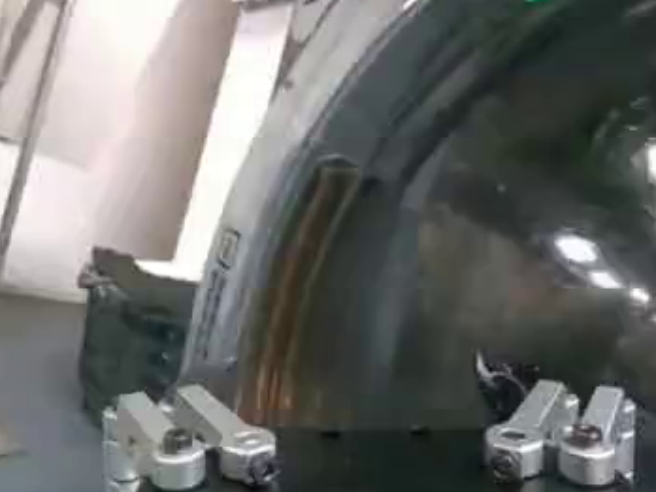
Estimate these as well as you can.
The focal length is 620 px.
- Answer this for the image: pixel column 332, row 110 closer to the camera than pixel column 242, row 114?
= yep
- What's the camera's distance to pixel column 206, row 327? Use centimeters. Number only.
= 35.2
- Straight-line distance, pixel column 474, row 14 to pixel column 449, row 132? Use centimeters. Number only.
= 7.6
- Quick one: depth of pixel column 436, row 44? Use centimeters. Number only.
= 28.5
